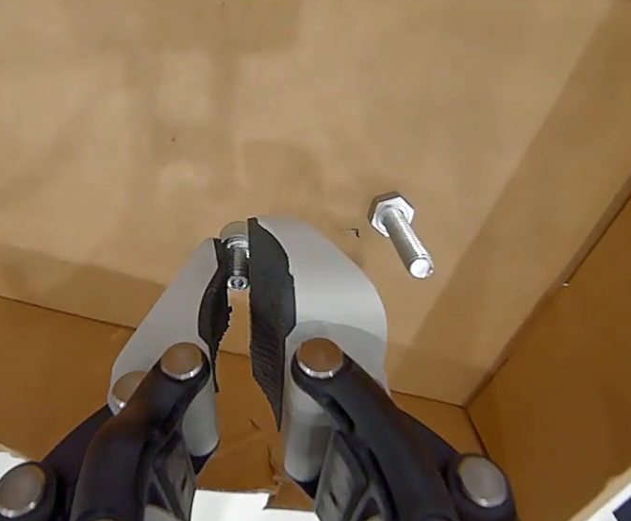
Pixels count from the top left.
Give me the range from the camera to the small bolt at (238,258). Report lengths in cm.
About 12.4 centimeters

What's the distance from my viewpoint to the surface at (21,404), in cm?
About 13.5 centimeters

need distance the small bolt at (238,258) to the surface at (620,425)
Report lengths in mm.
About 128 millimeters

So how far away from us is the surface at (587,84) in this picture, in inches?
About 5.7 inches

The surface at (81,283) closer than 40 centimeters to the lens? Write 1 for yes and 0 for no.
1

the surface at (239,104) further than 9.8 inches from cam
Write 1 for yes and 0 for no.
0

